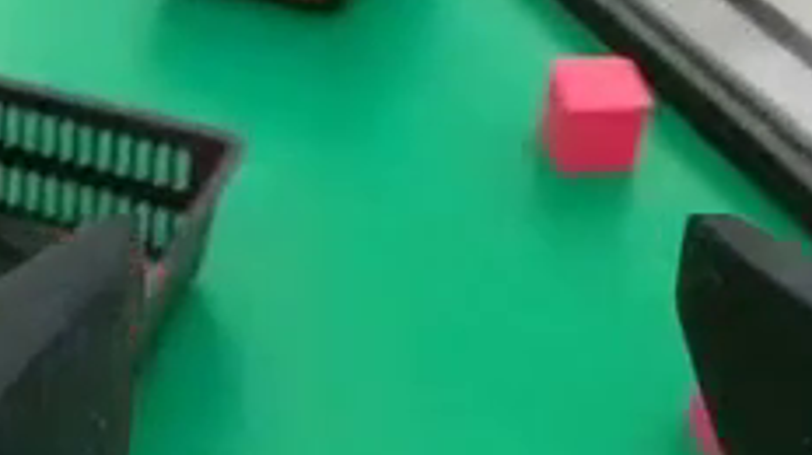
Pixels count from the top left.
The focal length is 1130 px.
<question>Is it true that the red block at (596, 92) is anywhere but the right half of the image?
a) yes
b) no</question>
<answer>b</answer>
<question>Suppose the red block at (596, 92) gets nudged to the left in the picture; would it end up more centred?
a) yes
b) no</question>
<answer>a</answer>
